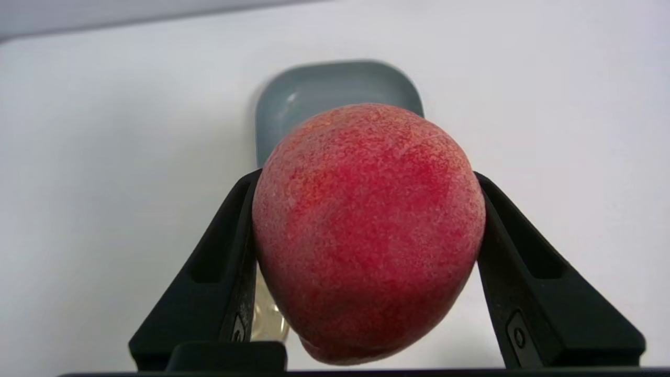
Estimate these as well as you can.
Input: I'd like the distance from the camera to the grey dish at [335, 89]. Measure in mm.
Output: 288 millimetres
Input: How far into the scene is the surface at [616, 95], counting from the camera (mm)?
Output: 297 millimetres
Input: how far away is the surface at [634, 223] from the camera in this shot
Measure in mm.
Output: 277 millimetres
